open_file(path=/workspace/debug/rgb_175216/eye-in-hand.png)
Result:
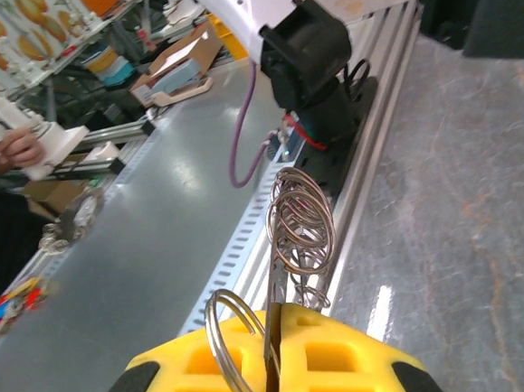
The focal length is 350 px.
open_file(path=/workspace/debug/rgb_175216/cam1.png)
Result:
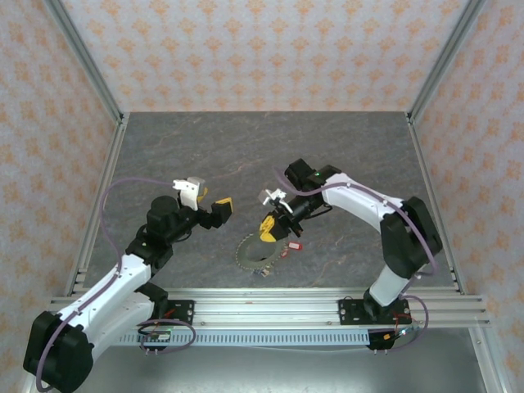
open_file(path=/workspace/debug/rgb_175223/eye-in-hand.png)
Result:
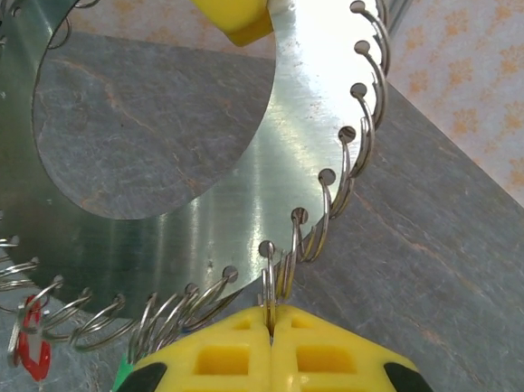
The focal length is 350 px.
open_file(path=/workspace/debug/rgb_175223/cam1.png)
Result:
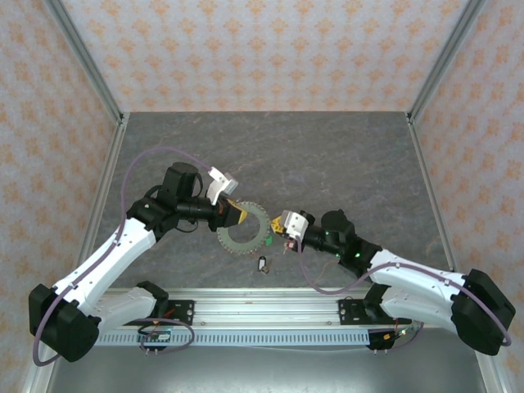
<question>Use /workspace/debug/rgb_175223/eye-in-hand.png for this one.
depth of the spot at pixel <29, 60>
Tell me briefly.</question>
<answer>The spot at pixel <29, 60> sits 4.9 inches from the camera.</answer>
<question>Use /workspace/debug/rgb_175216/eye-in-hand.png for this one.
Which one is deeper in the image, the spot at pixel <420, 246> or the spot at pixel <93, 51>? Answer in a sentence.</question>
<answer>Comparing the spot at pixel <420, 246> and the spot at pixel <93, 51>, the more distant object is the spot at pixel <93, 51>.</answer>
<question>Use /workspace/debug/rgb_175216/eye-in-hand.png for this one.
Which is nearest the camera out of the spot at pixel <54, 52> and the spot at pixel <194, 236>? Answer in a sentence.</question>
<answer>Of the two, the spot at pixel <54, 52> and the spot at pixel <194, 236>, the one nearest the camera is the spot at pixel <194, 236>.</answer>
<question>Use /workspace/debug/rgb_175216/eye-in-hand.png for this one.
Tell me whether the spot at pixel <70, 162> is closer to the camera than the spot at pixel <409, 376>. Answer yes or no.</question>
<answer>no</answer>
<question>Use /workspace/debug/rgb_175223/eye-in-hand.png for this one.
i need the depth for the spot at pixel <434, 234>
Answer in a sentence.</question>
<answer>Seen from the camera, the spot at pixel <434, 234> lies at a depth of 16.7 inches.</answer>
